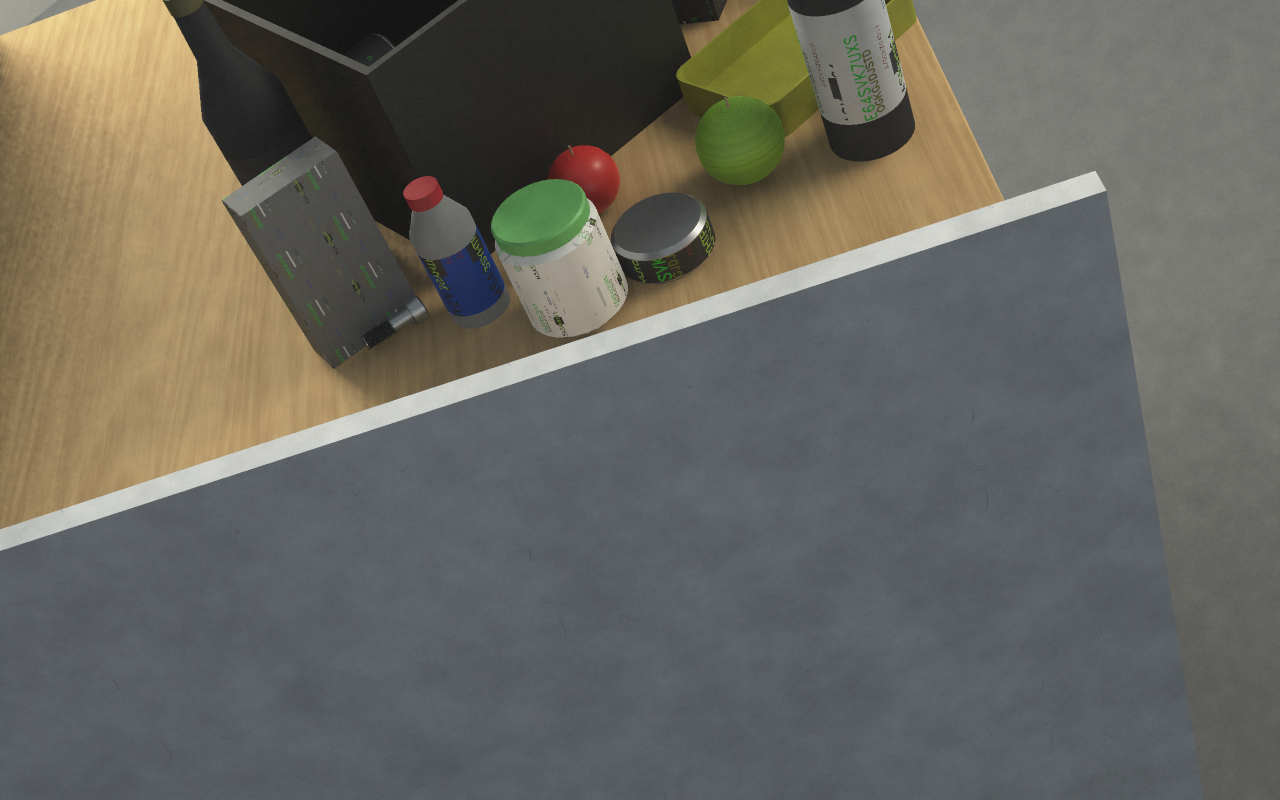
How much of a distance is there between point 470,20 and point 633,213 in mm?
211

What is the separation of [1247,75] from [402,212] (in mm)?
1611

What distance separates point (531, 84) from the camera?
4.860 feet

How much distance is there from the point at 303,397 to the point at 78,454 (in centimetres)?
22.1

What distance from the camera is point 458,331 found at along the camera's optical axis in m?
1.461

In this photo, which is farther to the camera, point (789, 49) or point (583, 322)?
point (789, 49)

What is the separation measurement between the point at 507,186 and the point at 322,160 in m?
0.190

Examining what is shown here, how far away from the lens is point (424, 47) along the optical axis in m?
1.395

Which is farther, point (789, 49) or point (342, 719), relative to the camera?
point (789, 49)

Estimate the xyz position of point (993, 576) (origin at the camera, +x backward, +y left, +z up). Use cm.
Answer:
(-117.5, -24.7, -12.3)

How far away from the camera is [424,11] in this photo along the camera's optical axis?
184.7cm

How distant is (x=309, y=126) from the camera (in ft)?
5.179

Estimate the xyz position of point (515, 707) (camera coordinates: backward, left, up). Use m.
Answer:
(-1.210, 0.089, -0.221)

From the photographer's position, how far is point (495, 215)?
137.5 cm

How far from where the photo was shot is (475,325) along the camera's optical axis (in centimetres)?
145.4

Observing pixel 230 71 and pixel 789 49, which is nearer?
pixel 230 71

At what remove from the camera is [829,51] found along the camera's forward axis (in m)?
1.373
